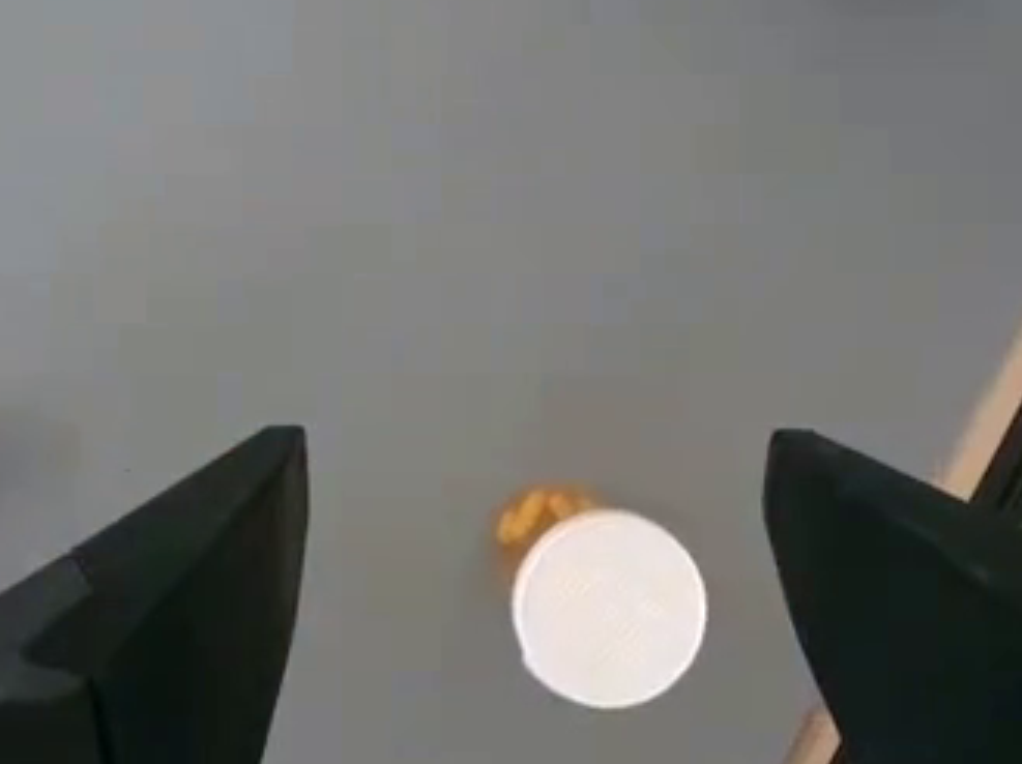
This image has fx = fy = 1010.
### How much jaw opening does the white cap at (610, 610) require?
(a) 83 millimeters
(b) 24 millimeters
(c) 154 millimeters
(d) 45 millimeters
d

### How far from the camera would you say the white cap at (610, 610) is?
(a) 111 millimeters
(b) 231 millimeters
b

